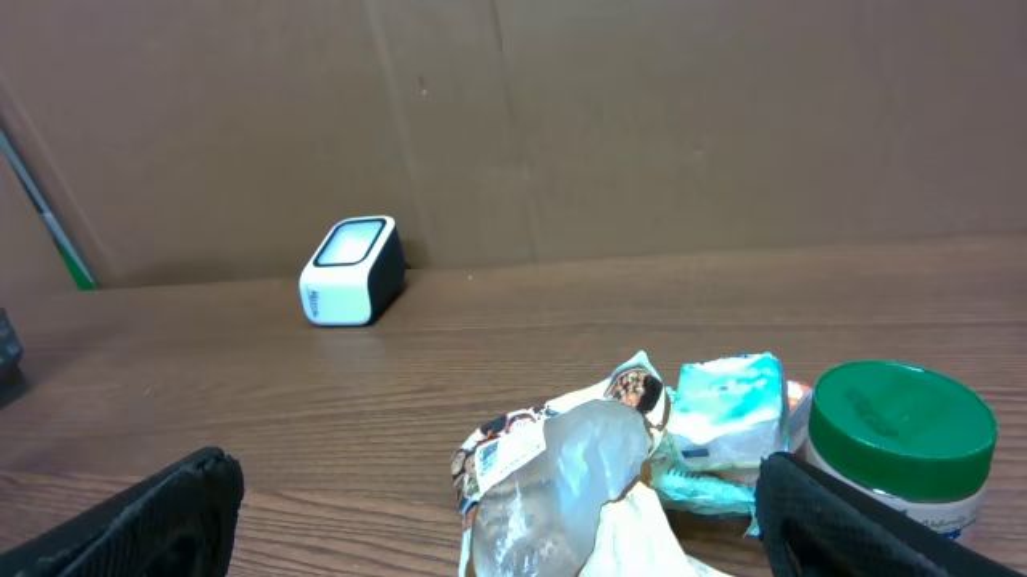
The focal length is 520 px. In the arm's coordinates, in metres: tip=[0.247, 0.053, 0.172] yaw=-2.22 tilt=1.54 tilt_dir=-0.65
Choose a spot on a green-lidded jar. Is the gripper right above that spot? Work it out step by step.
Green-lidded jar: at (904, 427)
Going straight down, the gripper lands: below the picture
Error right in the picture ≈ 0.149 m
Error up in the picture ≈ 0.098 m
Picture right, in the arm's axes = (cos(yaw), sin(yaw)) = (cos(-2.22), sin(-2.22)) = (-0.605, -0.797)
Picture up, in the arm's axes = (-sin(yaw), cos(yaw)) = (0.797, -0.605)
Move = error right * picture right + error up * picture up = 0.149 * (-0.605, -0.797) + 0.098 * (0.797, -0.605) = (-0.012, -0.178) m
New position = tip + move = (0.247, 0.053) + (-0.012, -0.178) = (0.235, -0.125) m
Length of the move = sqrt((-0.012)^2 + (-0.178)^2) = 0.178 m
Lined up (within 0.02 m)? 0.178 >= 0.02, so no
